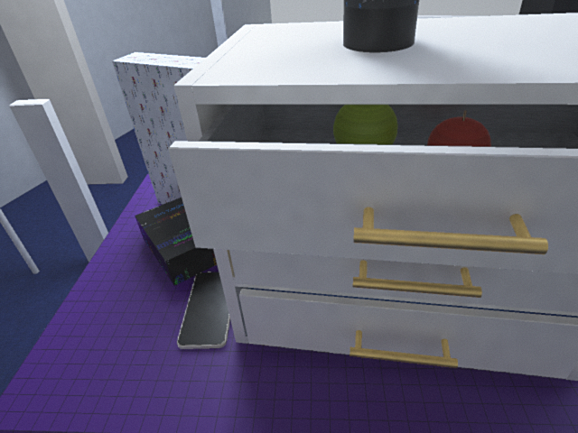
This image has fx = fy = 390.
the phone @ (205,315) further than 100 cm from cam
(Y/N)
N
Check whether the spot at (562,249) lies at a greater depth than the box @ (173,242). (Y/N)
N
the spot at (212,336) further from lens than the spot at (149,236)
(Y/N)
N
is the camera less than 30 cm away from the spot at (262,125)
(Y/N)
N
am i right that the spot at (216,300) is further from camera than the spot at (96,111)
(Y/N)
N
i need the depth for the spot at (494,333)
46.4 cm
